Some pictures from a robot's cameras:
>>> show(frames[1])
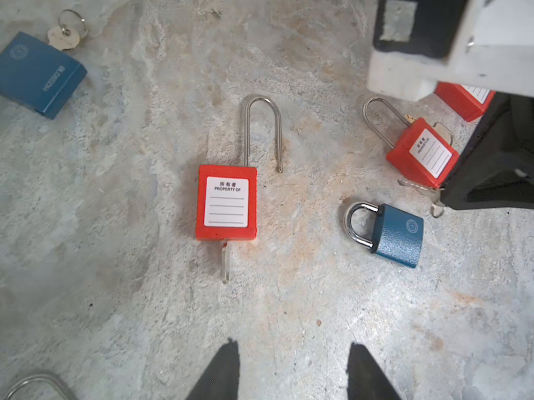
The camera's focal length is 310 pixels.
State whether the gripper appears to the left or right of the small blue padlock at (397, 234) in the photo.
Left.
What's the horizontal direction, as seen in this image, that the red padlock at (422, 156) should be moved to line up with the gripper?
Left.
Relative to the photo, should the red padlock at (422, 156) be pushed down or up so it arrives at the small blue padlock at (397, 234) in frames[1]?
Down.
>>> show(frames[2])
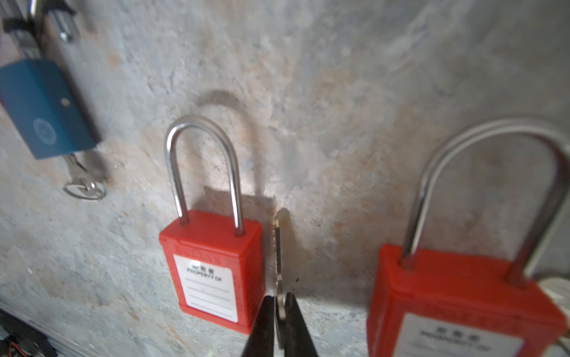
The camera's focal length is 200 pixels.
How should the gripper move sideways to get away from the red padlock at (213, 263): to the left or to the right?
Right.
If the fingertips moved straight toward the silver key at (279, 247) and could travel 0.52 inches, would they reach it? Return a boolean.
False
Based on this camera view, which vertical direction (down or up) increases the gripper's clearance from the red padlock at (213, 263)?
Down.
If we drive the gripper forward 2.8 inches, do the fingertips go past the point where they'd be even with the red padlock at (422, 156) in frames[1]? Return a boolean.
False
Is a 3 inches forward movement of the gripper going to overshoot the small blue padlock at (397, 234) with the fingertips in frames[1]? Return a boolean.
False
